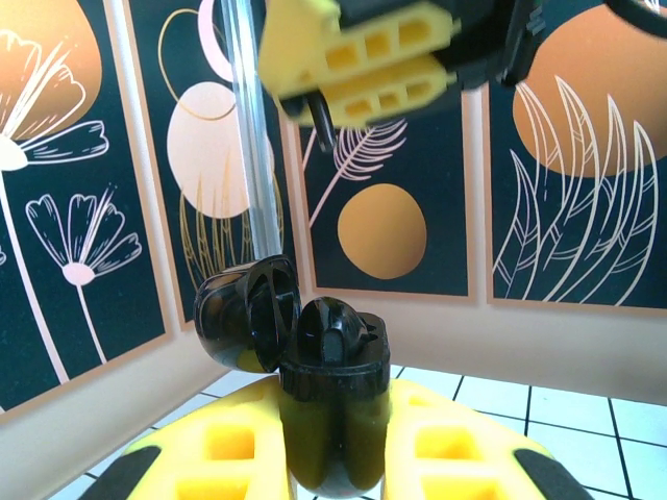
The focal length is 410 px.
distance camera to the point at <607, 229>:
60 cm
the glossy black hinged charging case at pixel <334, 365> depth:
8 cm
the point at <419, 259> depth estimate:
75 cm
